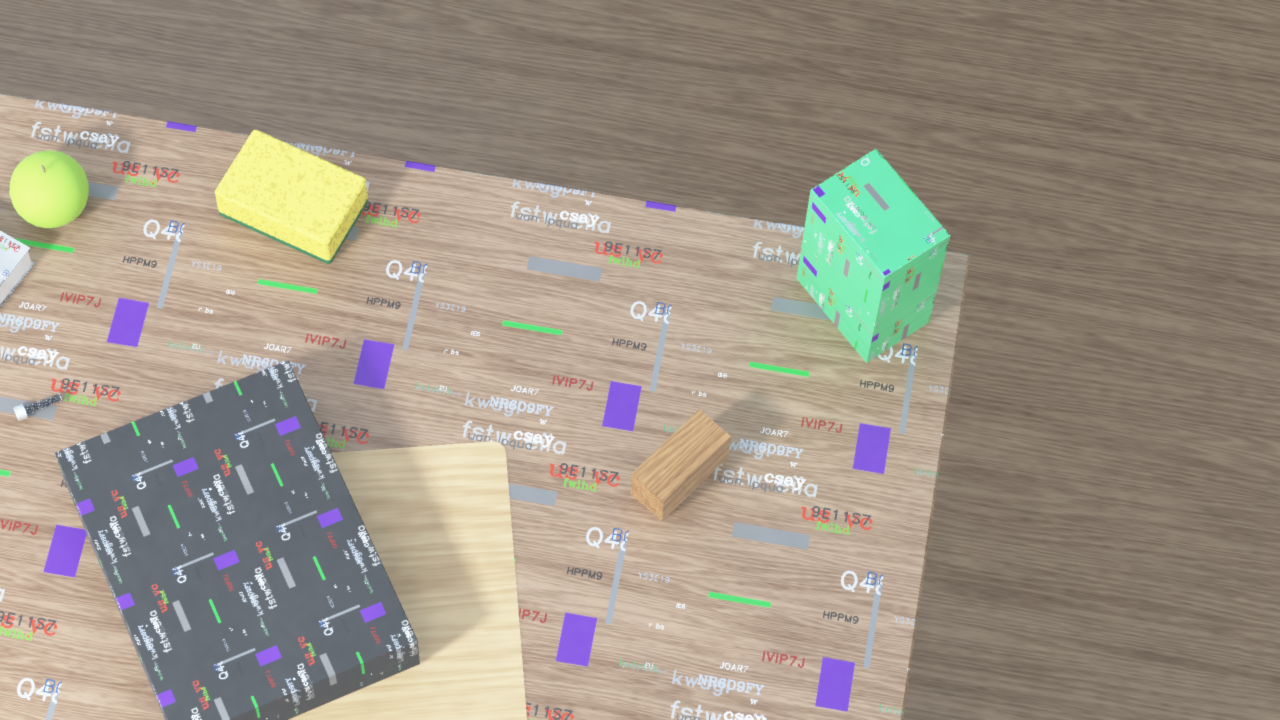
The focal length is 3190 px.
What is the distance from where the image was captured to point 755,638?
2.519 metres

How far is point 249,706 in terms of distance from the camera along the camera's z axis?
2425mm

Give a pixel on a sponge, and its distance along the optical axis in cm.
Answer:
(292,196), 263.5 cm

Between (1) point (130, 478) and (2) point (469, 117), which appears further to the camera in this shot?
(2) point (469, 117)

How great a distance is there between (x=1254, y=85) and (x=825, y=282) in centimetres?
123.0

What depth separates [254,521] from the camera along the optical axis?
2491mm

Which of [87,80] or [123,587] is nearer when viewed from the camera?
[123,587]

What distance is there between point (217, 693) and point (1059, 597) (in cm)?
123.0

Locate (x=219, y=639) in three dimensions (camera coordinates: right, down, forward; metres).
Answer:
(-0.322, 0.214, 2.448)

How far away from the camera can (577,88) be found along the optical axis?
3.646 m

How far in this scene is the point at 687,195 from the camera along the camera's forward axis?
3.589m

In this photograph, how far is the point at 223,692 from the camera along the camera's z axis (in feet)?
7.971

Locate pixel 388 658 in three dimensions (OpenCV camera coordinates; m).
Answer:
(-0.194, 0.230, 2.459)

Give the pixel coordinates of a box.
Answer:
(871, 255)

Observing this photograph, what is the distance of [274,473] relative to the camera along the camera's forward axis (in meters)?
2.510

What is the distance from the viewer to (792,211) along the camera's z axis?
141.11 inches

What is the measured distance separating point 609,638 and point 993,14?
141.0cm

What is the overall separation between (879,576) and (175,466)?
0.564m

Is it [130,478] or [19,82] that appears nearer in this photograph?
[130,478]
